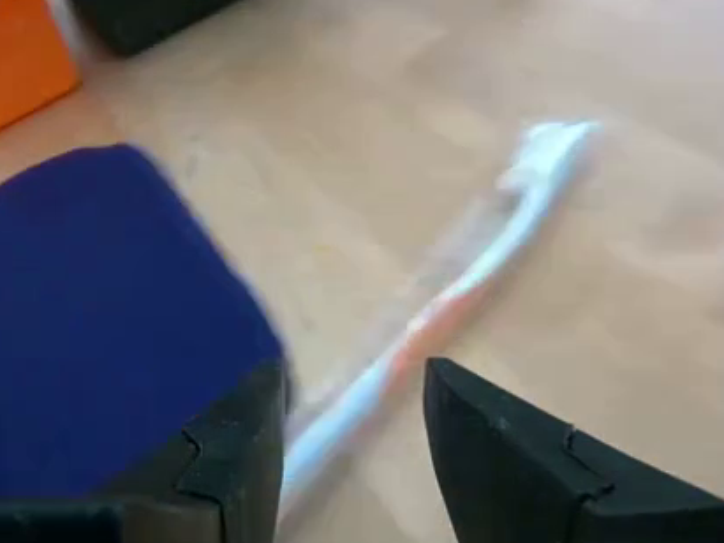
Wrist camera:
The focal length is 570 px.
Checking: how far is pixel (351, 483) from my camera right now? Reply in plain English.
Answer: Measured from the camera, pixel (351, 483) is 136 millimeters away.
Which has more distance from the camera: pixel (539, 392) or pixel (529, 483)? Reply in plain English.
Answer: As for pixel (529, 483) and pixel (539, 392), the farther away is pixel (539, 392).
How far is pixel (677, 464) from where the picture was taken? Reply in plain English.
Answer: The depth of pixel (677, 464) is 131 millimeters.
What distance separates pixel (664, 459) from the camera? Reply in plain English.
Answer: From the lens, pixel (664, 459) is about 132 millimeters away.
What depth does the camera see pixel (342, 87) at? Reply in plain English.
Answer: Relative to the camera, pixel (342, 87) sits at a depth of 237 millimeters.
Quick check: how far is pixel (342, 87) from pixel (663, 159)? Reply in plain English.
Answer: Measured in 3D, the distance from pixel (342, 87) to pixel (663, 159) is 120 millimeters.
Report the point-to-point distance between pixel (351, 483) and pixel (539, 392). Reply in plain English.
Answer: Measured point to point, pixel (351, 483) and pixel (539, 392) are 52 millimeters apart.
How far into the scene is pixel (663, 159), counting from the camera? Reply in plain English.
Answer: The distance from the camera to pixel (663, 159) is 186 millimeters.
